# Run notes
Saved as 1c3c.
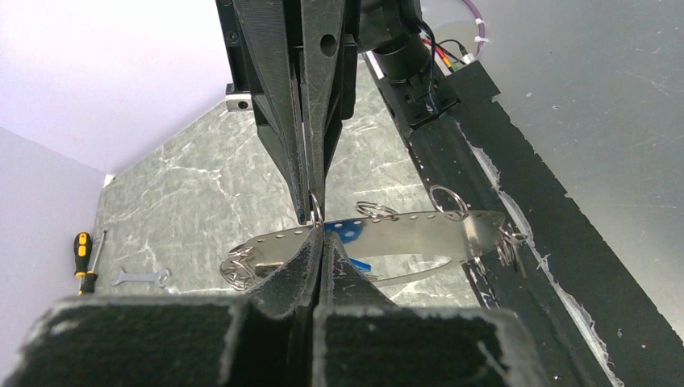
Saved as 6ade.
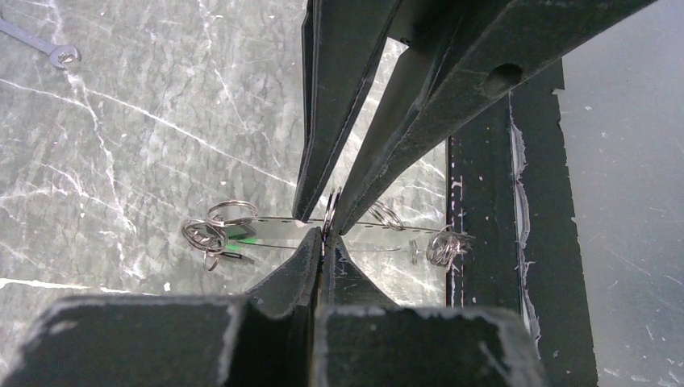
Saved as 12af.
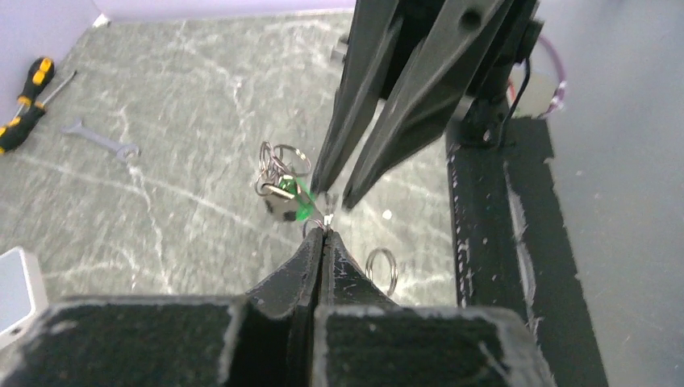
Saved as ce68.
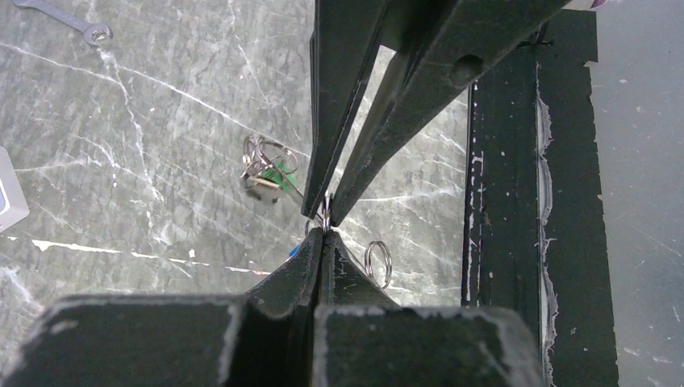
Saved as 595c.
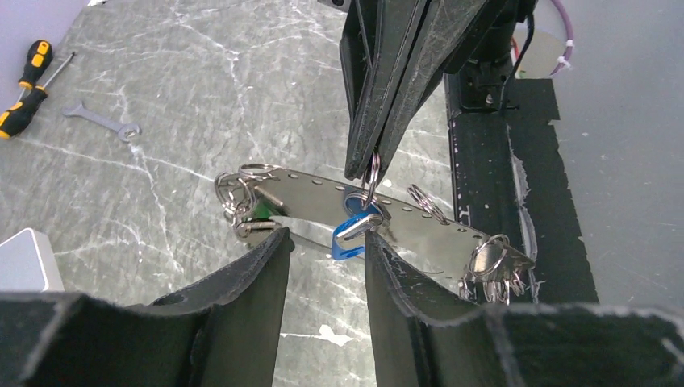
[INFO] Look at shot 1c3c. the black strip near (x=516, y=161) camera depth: 0.367 m
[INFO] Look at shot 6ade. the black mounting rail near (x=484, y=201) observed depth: 0.337 m
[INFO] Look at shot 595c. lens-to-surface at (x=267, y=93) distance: 0.506 m
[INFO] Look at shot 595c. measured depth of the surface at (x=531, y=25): 0.383 m
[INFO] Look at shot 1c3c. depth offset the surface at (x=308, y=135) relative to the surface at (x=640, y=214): -0.135 m
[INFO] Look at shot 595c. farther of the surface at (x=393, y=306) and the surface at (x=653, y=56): The surface at (x=653, y=56)
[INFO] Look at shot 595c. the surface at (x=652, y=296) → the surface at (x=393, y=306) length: 0.361 m
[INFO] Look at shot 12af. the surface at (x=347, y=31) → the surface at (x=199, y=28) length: 0.293 m
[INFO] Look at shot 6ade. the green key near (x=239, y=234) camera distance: 0.334 m
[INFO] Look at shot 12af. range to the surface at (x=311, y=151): 0.473 m
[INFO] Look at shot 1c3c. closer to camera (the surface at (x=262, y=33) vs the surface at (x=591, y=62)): The surface at (x=262, y=33)
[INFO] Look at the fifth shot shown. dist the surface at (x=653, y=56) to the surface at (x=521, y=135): 0.206 m
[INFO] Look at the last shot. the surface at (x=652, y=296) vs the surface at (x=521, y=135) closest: The surface at (x=652, y=296)
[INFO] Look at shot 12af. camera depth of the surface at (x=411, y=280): 0.367 m
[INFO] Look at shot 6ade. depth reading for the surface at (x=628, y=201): 0.330 m
